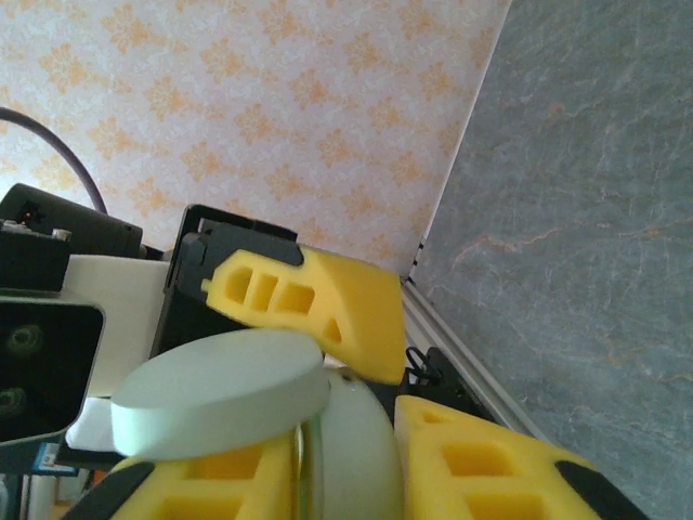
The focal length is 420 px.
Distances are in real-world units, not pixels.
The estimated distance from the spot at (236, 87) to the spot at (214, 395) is 24 inches.
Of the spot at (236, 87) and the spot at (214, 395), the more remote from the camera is the spot at (236, 87).
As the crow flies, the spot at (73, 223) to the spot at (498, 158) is 18 inches.
